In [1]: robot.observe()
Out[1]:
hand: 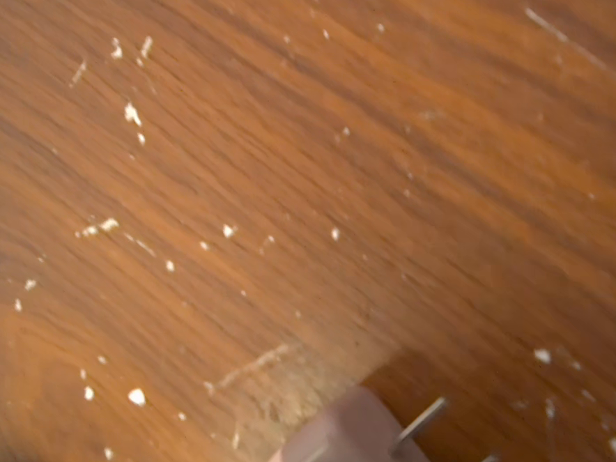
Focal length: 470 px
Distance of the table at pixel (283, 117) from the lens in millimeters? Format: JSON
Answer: {"answer_mm": 116}
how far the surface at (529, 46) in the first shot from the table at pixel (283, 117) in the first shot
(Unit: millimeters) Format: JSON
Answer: {"answer_mm": 54}
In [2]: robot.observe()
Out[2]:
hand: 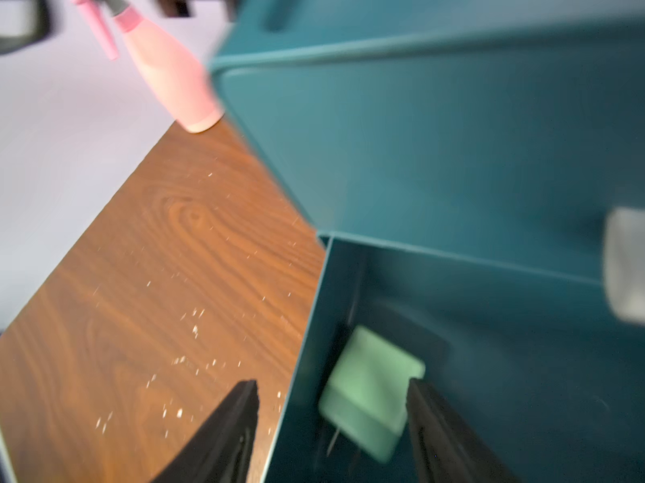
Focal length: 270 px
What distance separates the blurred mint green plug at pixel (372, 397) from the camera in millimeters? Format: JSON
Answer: {"answer_mm": 130}
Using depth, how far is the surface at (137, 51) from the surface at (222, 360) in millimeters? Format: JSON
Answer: {"answer_mm": 382}
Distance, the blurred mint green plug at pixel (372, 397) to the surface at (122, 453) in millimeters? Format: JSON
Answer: {"answer_mm": 289}
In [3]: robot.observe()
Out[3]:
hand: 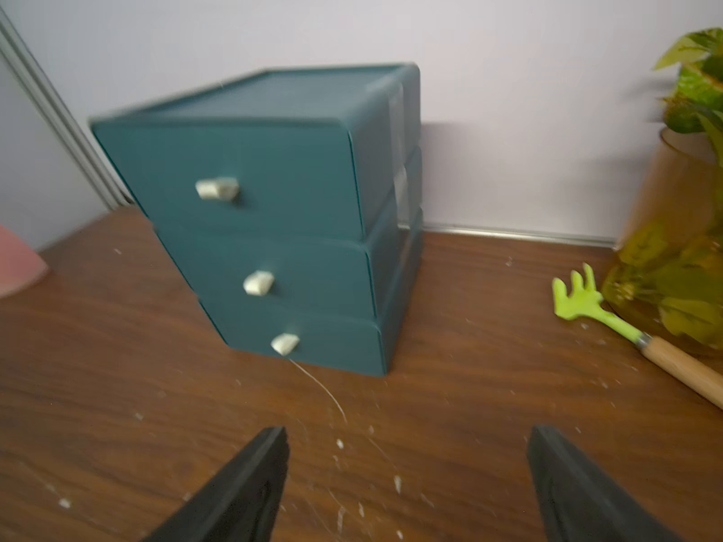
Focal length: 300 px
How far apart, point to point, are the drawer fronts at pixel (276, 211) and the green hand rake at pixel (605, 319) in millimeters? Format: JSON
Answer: {"answer_mm": 354}
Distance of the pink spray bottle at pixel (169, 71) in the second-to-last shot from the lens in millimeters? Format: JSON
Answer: {"answer_mm": 374}
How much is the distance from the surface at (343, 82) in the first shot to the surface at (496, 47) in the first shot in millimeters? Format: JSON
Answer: {"answer_mm": 33}
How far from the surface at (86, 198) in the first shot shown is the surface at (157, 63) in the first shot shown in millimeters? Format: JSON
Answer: {"answer_mm": 41}
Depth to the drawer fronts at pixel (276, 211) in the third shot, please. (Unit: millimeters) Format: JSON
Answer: {"answer_mm": 220}
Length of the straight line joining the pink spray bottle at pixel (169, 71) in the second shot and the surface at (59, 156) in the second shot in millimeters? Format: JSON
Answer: {"answer_mm": 213}
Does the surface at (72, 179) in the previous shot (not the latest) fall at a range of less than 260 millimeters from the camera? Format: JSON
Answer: {"answer": false}
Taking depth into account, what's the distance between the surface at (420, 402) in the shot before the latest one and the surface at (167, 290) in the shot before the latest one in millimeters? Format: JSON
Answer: {"answer_mm": 331}
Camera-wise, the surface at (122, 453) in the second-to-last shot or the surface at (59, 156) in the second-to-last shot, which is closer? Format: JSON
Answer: {"answer": "surface at (122, 453) in the second-to-last shot"}
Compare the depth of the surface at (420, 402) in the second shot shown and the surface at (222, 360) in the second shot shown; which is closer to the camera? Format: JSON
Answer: {"answer": "surface at (420, 402) in the second shot shown"}
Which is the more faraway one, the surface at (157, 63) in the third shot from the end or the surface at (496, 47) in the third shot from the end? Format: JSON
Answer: {"answer": "surface at (157, 63) in the third shot from the end"}
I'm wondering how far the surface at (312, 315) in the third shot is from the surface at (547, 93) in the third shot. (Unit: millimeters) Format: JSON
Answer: {"answer_mm": 368}
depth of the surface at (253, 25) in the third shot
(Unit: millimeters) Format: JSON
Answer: {"answer_mm": 439}
